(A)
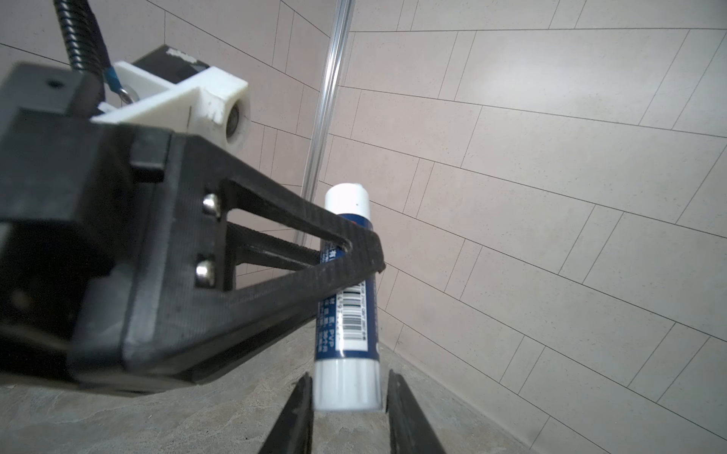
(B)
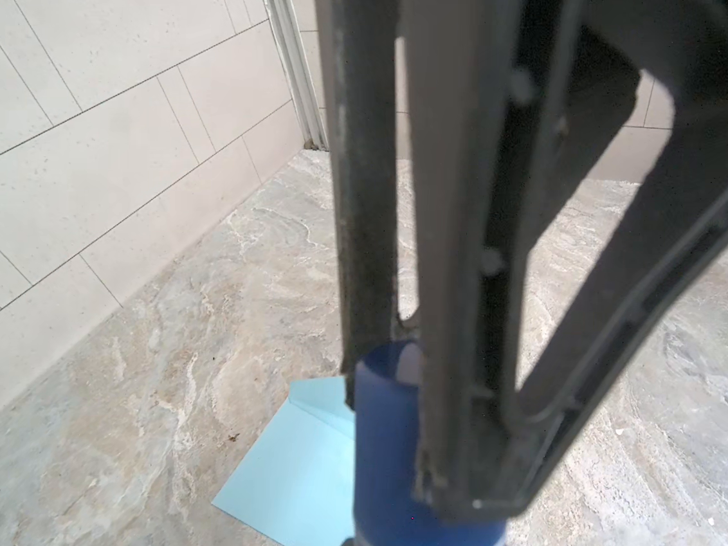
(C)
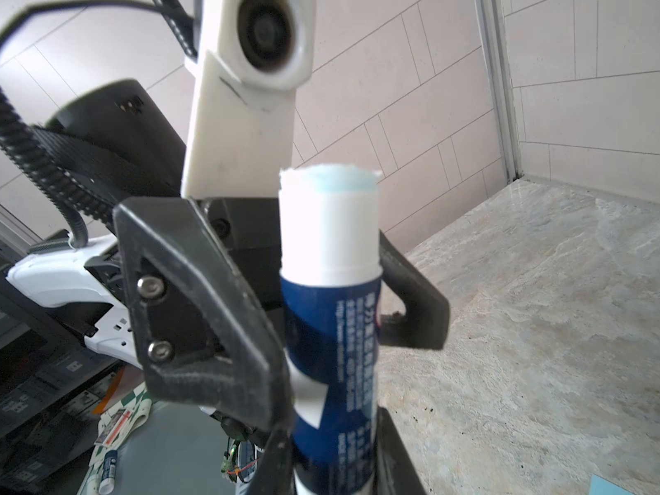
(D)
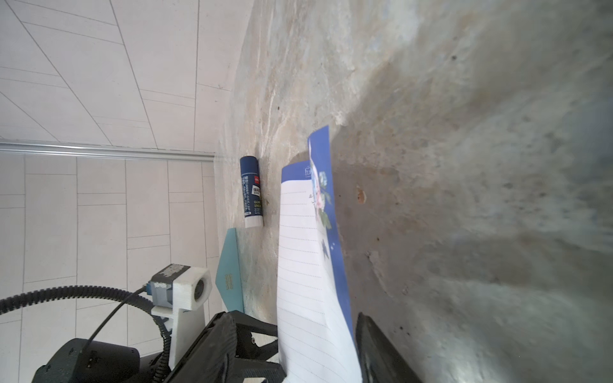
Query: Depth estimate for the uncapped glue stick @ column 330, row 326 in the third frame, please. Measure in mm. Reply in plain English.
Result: Looking through the camera, the uncapped glue stick @ column 330, row 326 in the third frame is about 60 millimetres away.
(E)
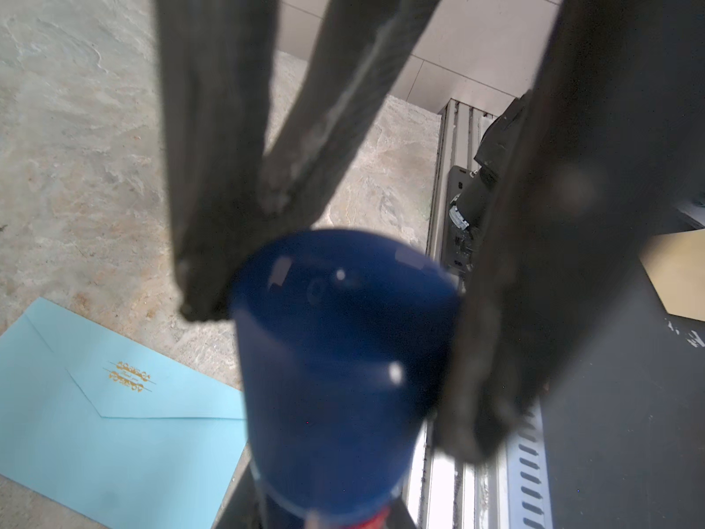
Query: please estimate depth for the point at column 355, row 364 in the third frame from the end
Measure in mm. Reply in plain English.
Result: From where the picture was taken, the point at column 355, row 364 in the third frame from the end is about 63 millimetres away.
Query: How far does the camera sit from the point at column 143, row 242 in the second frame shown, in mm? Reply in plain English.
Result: The point at column 143, row 242 in the second frame shown is at a depth of 664 millimetres.
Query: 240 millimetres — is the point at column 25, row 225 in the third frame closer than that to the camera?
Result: No
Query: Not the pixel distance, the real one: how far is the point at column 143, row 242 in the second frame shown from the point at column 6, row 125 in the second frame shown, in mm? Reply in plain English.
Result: Between the point at column 143, row 242 in the second frame shown and the point at column 6, row 125 in the second frame shown, the distance is 188 millimetres.
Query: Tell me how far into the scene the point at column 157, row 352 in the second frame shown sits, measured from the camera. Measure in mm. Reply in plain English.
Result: The estimated depth of the point at column 157, row 352 in the second frame shown from the camera is 535 millimetres.
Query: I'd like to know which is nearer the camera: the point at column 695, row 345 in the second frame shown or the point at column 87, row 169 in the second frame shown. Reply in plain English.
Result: Looking at the point at column 695, row 345 in the second frame shown and the point at column 87, row 169 in the second frame shown, the camera sits closer to the point at column 695, row 345 in the second frame shown.
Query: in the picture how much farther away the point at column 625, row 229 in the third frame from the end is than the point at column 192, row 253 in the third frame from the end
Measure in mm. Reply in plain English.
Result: Taking the point at column 192, row 253 in the third frame from the end as the reference, the point at column 625, row 229 in the third frame from the end is farther away by 386 millimetres.
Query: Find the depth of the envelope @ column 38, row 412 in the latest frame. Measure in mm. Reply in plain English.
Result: As far as I can tell, the envelope @ column 38, row 412 in the latest frame is 188 millimetres from the camera.
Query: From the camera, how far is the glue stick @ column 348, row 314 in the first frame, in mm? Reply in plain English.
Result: The distance between the lens and the glue stick @ column 348, row 314 in the first frame is 94 millimetres.
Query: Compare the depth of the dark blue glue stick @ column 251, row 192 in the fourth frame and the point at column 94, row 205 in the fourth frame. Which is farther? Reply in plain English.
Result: Between the point at column 94, row 205 in the fourth frame and the dark blue glue stick @ column 251, row 192 in the fourth frame, the one that lies farther from the camera is the point at column 94, row 205 in the fourth frame.
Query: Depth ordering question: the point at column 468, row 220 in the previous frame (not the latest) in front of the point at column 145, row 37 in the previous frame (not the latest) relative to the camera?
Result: Yes
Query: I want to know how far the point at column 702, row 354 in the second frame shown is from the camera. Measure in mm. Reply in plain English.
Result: The distance from the camera to the point at column 702, row 354 in the second frame shown is 370 millimetres.
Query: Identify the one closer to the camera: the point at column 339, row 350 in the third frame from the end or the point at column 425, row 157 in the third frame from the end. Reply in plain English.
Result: When the point at column 339, row 350 in the third frame from the end and the point at column 425, row 157 in the third frame from the end are compared by distance to the camera, the closer is the point at column 339, row 350 in the third frame from the end.
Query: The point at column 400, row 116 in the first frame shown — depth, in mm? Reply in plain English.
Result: The distance between the lens and the point at column 400, row 116 in the first frame shown is 628 millimetres.
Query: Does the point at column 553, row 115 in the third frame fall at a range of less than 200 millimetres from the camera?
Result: No
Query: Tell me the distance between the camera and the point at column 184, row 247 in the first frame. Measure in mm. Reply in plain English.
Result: From where the picture was taken, the point at column 184, row 247 in the first frame is about 67 millimetres away.
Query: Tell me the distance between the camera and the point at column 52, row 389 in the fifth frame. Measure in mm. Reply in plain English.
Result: Measured from the camera, the point at column 52, row 389 in the fifth frame is 198 millimetres away.
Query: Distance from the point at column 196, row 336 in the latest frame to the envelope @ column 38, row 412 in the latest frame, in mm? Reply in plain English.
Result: The straight-line distance between the envelope @ column 38, row 412 in the latest frame and the point at column 196, row 336 in the latest frame is 124 millimetres.
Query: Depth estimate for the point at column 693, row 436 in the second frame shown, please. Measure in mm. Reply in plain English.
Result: Looking through the camera, the point at column 693, row 436 in the second frame shown is about 318 millimetres away.
